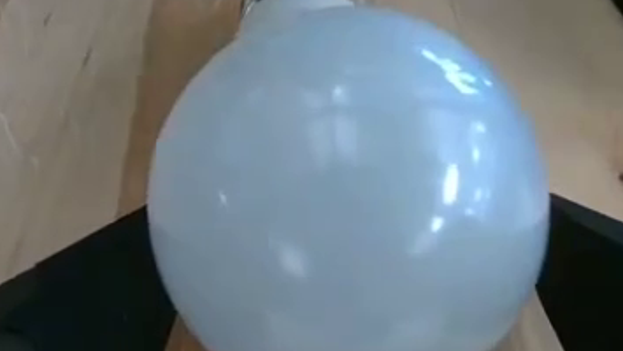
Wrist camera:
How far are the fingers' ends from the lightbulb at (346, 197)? About 0.042 m straight-line.
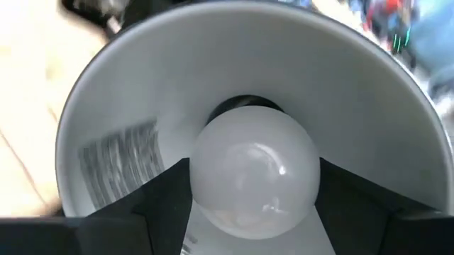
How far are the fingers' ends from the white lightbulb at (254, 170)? About 0.027 m straight-line.
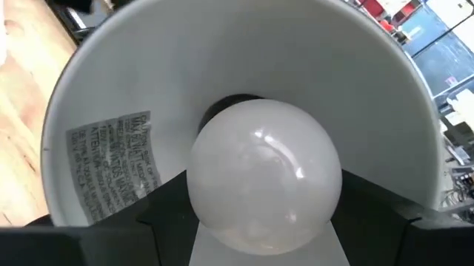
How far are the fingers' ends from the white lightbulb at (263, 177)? About 0.036 m straight-line.
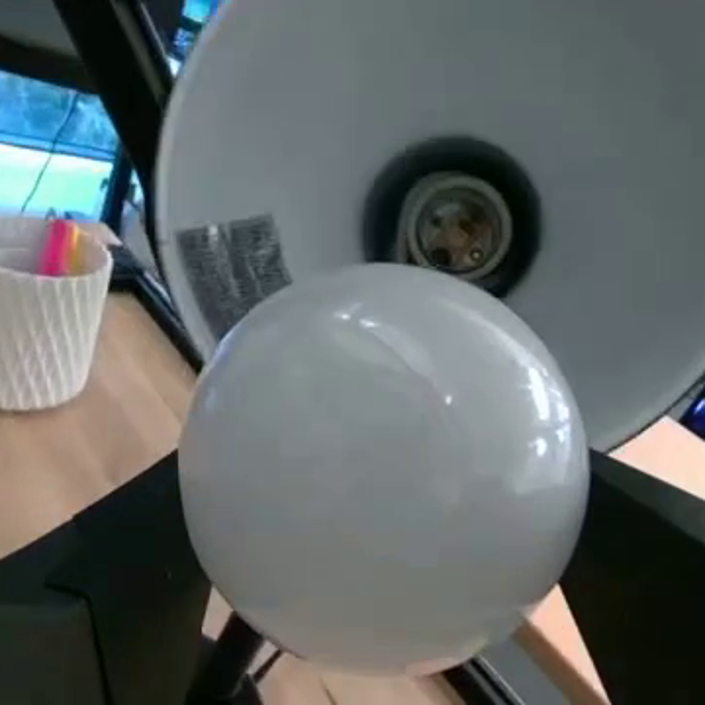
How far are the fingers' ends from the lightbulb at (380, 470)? About 0.035 m straight-line.
